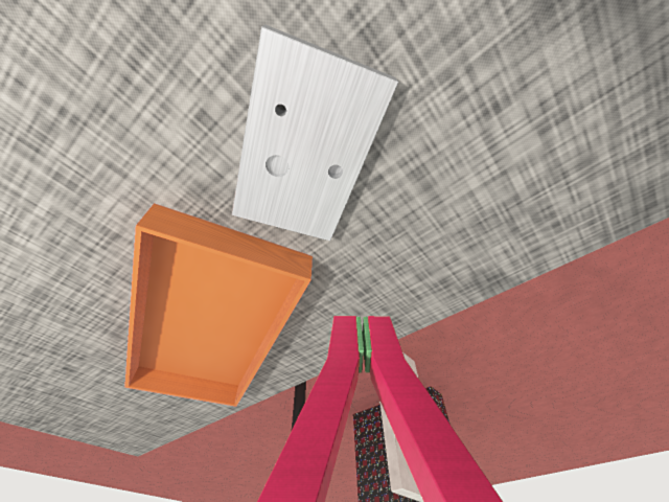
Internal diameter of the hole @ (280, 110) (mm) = 7
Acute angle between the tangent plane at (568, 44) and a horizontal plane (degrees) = 0
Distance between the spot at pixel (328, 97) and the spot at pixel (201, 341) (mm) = 300
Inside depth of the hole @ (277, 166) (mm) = 4
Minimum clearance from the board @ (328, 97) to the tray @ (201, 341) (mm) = 23
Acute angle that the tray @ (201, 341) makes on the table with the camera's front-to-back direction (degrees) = 26
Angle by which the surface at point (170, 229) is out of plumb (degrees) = 1
